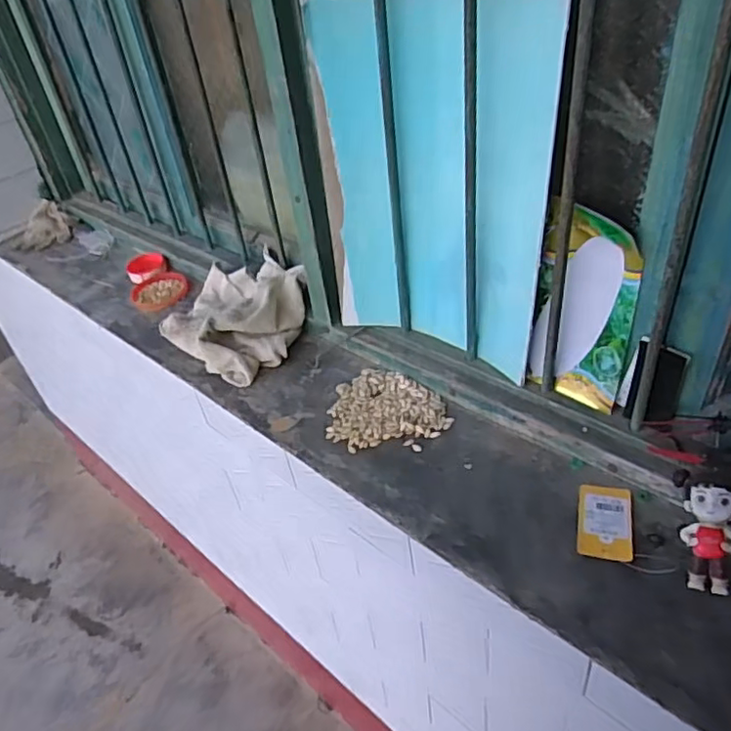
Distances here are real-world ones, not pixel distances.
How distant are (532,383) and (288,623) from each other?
0.739 m

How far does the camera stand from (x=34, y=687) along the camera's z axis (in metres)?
1.374

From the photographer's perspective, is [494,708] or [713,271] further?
[494,708]

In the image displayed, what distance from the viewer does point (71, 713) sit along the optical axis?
1.332 metres

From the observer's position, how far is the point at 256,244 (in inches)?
37.65

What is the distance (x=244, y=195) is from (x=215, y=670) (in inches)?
41.67

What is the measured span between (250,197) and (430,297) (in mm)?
399

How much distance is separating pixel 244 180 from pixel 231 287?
6.85 inches

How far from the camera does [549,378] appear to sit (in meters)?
0.650

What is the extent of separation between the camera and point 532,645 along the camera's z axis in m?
0.533

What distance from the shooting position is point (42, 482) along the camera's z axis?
1.893m

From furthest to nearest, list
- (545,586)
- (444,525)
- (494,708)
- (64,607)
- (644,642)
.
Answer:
(64,607) > (494,708) > (444,525) > (545,586) > (644,642)

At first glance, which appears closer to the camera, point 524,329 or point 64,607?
point 524,329

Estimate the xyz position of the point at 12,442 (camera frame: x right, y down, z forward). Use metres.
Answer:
(-1.208, 0.263, 2.060)

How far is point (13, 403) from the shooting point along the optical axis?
2.202 metres

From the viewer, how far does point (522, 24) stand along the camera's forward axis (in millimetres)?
520

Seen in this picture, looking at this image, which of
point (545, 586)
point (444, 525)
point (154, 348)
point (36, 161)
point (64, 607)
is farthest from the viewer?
point (64, 607)

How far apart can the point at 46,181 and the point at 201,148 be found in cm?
51.8

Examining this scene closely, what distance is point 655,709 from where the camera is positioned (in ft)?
1.477

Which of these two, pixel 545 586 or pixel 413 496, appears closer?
pixel 545 586

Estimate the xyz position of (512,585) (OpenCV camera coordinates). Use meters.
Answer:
(0.131, 0.196, 0.533)

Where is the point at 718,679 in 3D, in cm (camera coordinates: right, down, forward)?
(26.8, 23.8, 45.2)

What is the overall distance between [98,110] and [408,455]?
0.890 metres
